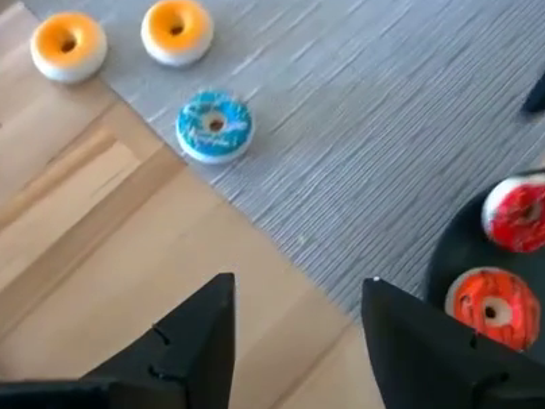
If someone said the yellow donut at (x=68, y=41) is to the right of the small blue donut at (x=215, y=119) in this photo, would they be right? no
From the camera's own point of view, is the yellow donut at (x=68, y=41) toward its left or right? left
Scanning the photo from the right edge inward, does the small blue donut at (x=215, y=119) show up later than the red donut at (x=529, y=201)? yes
If you crop this photo a little at a time from the bottom edge, which of the yellow donut at (x=68, y=41) or the red donut at (x=529, y=201) gets cut off first? the red donut
Where would you grab the red donut at (x=529, y=201), its right or left side, to pull it out toward the nearest side edge of the image? right
